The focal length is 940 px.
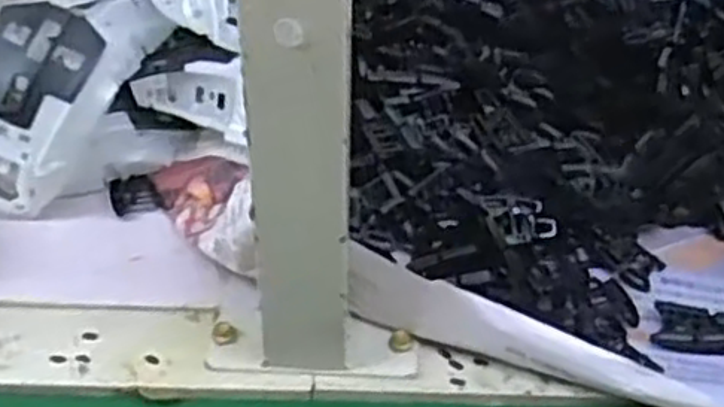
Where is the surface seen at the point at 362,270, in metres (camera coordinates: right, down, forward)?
(0.001, 0.031, 0.438)

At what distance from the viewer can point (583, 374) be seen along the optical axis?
0.420m

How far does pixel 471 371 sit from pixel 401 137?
0.132m

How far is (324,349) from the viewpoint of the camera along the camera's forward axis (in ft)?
1.377

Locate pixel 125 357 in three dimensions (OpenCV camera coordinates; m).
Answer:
(-0.109, 0.071, 0.440)

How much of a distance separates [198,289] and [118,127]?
0.108 meters

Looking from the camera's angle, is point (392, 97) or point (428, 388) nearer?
point (428, 388)

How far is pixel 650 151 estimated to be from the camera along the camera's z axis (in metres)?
0.536

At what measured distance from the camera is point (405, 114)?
1.708 feet

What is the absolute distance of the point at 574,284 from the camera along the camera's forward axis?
48.3 cm

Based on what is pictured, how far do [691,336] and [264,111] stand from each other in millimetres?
241

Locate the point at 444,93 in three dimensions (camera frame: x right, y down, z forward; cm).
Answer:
(4.7, -6.2, 52.7)

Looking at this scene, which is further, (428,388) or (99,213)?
(99,213)

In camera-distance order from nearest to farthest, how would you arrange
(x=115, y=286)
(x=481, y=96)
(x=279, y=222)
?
1. (x=279, y=222)
2. (x=115, y=286)
3. (x=481, y=96)

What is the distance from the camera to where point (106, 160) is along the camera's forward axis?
0.528 meters

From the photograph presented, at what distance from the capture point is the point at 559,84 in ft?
1.807

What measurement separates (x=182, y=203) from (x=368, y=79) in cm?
12.2

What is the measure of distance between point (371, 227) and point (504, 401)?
0.113 metres

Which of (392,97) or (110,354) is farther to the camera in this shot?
(392,97)

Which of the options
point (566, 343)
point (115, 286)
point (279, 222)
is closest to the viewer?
point (279, 222)

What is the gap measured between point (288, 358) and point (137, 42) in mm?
210

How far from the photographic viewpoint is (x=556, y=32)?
1.775 feet

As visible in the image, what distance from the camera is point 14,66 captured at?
0.480 meters
